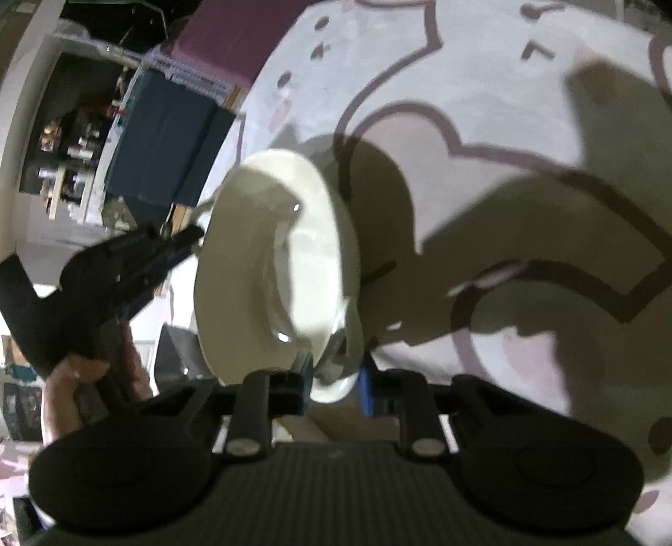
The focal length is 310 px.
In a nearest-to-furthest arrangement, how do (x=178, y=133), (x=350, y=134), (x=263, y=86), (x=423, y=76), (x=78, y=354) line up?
(x=78, y=354), (x=423, y=76), (x=350, y=134), (x=263, y=86), (x=178, y=133)

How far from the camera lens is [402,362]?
0.195 meters

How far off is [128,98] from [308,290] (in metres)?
1.777

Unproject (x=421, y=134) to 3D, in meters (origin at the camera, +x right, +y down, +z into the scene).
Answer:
(0.061, -0.100, 0.205)

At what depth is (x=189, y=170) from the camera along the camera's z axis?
928mm

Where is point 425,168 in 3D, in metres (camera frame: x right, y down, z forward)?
(0.061, -0.071, 0.200)

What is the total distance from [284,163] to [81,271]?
16.7cm

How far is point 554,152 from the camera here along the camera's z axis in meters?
0.143

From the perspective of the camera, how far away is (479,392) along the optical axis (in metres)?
0.077

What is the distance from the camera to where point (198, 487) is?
0.040 meters

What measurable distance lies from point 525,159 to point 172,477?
0.690ft

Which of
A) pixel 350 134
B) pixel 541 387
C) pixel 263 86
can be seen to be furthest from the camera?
pixel 263 86

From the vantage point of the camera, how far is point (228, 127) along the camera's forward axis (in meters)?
0.917

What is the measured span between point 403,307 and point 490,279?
6.0 centimetres

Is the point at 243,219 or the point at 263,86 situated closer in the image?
the point at 243,219

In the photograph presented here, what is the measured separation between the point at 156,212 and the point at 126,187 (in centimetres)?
110.3

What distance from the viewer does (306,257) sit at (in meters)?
0.254

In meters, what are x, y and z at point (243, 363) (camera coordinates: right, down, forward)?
(-0.075, 0.073, 0.239)

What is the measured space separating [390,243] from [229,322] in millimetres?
150

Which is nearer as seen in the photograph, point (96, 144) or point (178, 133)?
point (178, 133)

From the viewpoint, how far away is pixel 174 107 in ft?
2.491

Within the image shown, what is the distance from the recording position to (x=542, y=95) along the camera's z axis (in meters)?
0.145

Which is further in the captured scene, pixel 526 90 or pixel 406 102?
pixel 406 102
